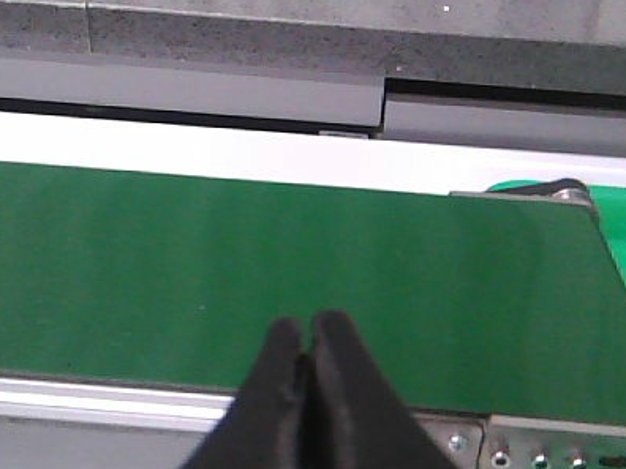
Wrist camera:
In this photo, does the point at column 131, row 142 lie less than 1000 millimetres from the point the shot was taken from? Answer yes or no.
yes
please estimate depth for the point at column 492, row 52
about 563 millimetres
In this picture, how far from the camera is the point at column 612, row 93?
about 571 millimetres
